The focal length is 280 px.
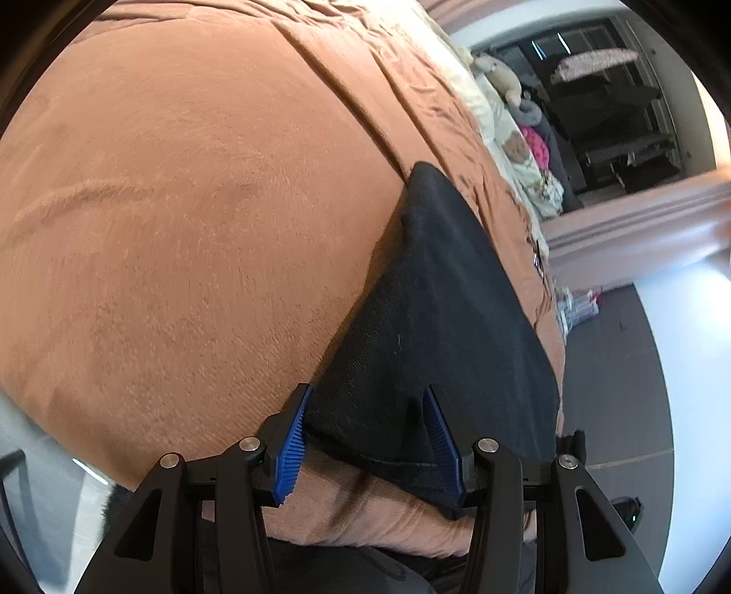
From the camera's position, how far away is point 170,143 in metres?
0.086

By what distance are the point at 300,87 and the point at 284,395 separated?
0.221 metres

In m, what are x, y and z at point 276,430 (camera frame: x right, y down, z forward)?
(-0.030, 0.037, 0.083)

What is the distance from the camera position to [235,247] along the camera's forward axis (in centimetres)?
10.5

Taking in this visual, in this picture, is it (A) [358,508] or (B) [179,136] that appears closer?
(B) [179,136]

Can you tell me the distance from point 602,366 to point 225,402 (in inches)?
80.18

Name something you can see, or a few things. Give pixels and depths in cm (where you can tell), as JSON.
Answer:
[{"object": "dark floor", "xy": [617, 366]}, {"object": "dark pants", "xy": [438, 320]}, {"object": "brown blanket", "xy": [182, 206], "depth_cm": 9.0}]

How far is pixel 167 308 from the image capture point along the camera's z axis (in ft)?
0.263

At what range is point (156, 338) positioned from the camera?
0.075 m

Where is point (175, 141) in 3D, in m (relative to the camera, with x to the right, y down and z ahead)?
(-0.089, -0.081, 0.088)

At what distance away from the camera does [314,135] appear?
0.526 ft

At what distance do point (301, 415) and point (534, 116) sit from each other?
1848 millimetres

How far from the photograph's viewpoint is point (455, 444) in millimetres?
76

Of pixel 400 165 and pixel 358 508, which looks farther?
pixel 400 165

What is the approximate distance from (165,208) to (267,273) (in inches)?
2.14

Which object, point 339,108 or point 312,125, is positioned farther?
point 339,108

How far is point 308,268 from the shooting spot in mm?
133

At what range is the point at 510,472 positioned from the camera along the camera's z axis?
0.061 metres
